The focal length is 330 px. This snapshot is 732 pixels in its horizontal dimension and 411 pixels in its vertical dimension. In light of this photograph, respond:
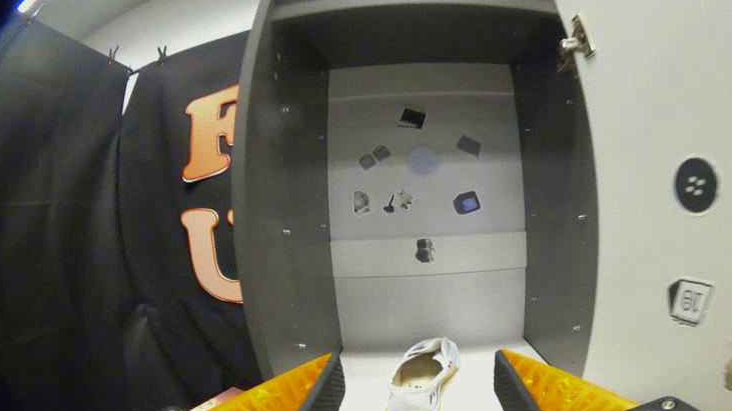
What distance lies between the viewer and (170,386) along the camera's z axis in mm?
700

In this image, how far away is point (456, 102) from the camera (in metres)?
0.555

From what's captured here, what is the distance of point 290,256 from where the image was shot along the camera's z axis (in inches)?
14.71

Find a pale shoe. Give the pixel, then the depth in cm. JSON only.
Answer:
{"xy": [422, 383], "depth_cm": 33.4}

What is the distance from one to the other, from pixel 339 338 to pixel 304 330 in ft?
0.626

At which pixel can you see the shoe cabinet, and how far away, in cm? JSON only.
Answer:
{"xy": [291, 248], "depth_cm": 37.9}

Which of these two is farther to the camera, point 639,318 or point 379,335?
point 379,335

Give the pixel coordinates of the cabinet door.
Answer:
[702,178]

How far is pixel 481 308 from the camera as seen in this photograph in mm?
538

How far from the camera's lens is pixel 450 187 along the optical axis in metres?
0.557

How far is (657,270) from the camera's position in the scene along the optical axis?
164 mm

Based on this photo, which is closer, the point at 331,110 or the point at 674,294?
the point at 674,294

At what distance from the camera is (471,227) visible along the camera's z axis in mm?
548

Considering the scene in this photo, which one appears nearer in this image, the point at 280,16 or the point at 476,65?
the point at 280,16

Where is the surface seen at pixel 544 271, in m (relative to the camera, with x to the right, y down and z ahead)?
(0.268, 0.115, 0.436)

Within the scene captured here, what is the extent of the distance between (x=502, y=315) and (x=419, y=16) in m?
0.566

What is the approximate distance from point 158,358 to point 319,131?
0.863 meters

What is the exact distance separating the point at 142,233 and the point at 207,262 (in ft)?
0.836

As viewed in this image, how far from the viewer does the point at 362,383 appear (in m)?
0.413

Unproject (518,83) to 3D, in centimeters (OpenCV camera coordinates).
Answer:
(25.9, -25.4, 49.9)
